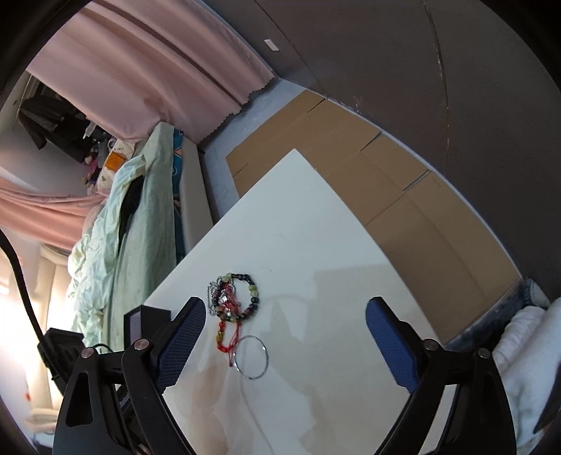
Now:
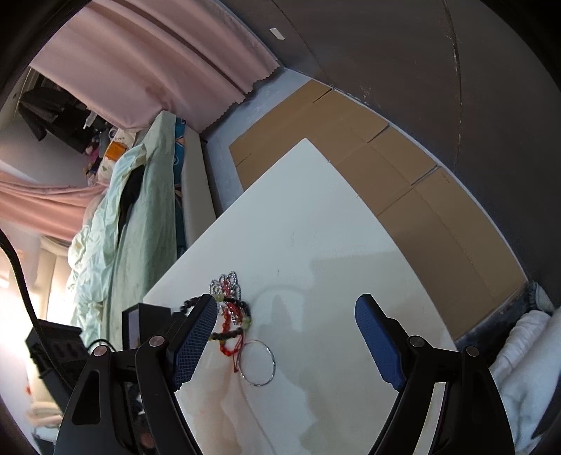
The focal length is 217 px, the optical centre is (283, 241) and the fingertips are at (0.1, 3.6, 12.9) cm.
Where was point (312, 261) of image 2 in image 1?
[307, 271]
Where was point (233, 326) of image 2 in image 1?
[229, 324]
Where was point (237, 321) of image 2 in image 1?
[233, 319]
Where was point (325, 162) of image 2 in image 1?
[315, 174]
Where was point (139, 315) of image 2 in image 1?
[141, 317]
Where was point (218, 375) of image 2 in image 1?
[214, 372]
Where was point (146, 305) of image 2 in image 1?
[148, 307]
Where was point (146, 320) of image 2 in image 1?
[148, 323]
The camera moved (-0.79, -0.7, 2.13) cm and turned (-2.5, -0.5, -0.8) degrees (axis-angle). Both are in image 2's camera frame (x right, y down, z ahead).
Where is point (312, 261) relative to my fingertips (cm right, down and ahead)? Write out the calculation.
Match in image 1: (307, 271)
Lens distortion: too large to triangulate
Depth by eye ≈ 19.2 cm
Right of the camera = (x - centre x) * depth / focal length = (312 - 283) * 19.2 / 217 = 2.6 cm
Down from the camera = (y - centre y) * depth / focal length = (261 - 241) * 19.2 / 217 = 1.8 cm
Offset = (right, down, depth) - fingertips = (2.6, 1.8, 19.2) - (0.1, 3.6, 12.9) = (2.5, -1.8, 6.3) cm
Between the fingers? no
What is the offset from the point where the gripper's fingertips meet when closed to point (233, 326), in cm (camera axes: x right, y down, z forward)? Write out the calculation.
Match in image 1: (229, 324)
Lens distortion: small
With the camera's turn undone = (229, 324) rotated by (2.5, 0.5, 0.8) degrees = (231, 312)
Shift in y = 312 - 326 = -14 px
Pixels from centre = 312 - 241 = 71 px
Depth = (focal length * move down - pixels from centre * move ahead) / shift = (217 * (-0.7) - 71 * 2.13) / (-14) = (-151.9 - 151.23) / (-14) = -303.13 / (-14) = 21.7 cm
Right of the camera ≈ -5.4 cm
Down from the camera ≈ 9.1 cm
Offset = (right, down, depth) - fingertips = (-5.4, 9.1, 21.7) - (0.1, 3.6, 12.9) = (-5.5, 5.5, 8.8) cm
Between the fingers? no
